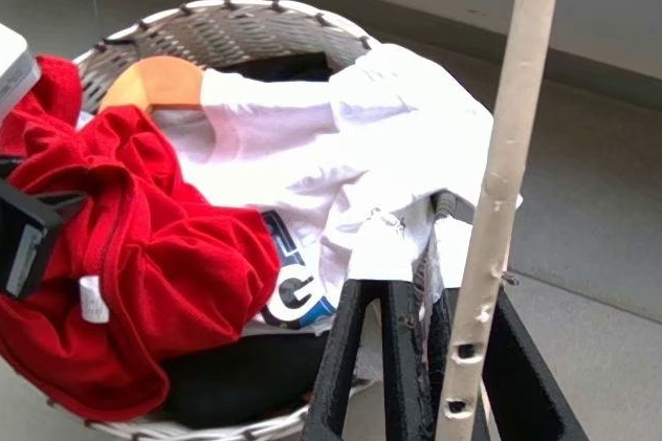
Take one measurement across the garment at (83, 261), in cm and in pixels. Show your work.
Real span ~ 18.2 cm
Opposite edges: (3, 356), (174, 156)
Apparent span = sqrt((174 - 3)**2 + (356 - 156)**2) = 263 px
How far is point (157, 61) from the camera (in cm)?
54.1
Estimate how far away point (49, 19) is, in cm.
97.2
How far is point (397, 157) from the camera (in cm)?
46.4
